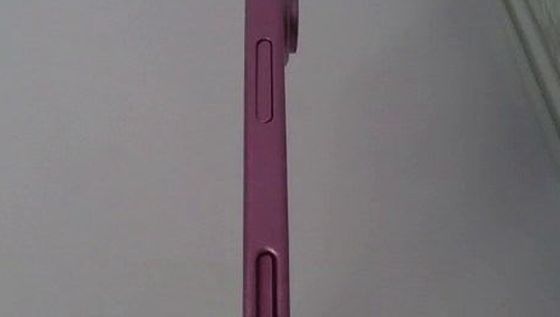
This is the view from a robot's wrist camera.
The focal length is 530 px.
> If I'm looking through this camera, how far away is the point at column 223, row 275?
Roughly 25.3 centimetres.
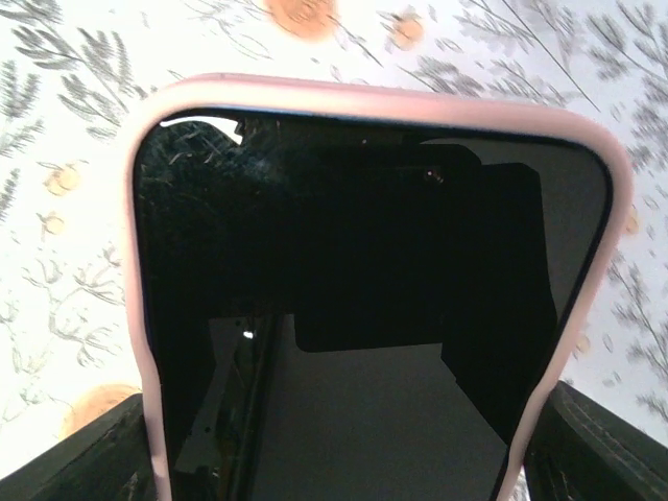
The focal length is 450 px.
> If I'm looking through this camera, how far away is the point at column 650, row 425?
Roughly 22.2 centimetres.
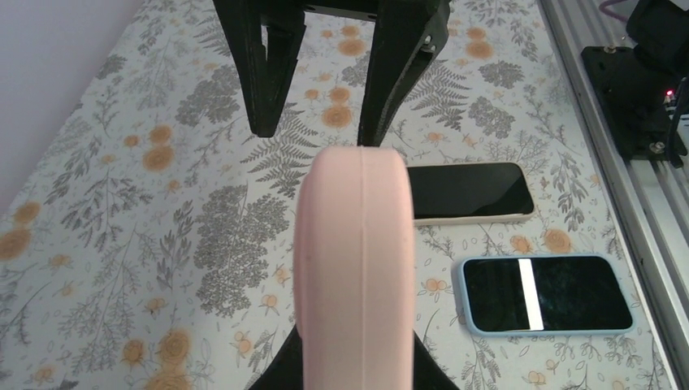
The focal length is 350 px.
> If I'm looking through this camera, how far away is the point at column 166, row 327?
Roughly 34.2 centimetres.
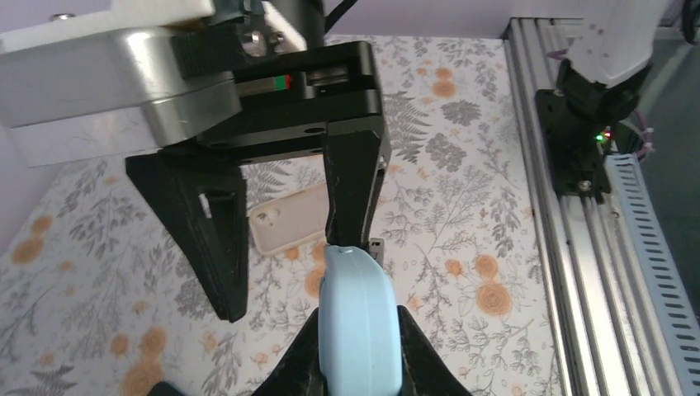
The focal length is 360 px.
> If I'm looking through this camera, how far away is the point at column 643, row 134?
Roughly 51.8 centimetres.
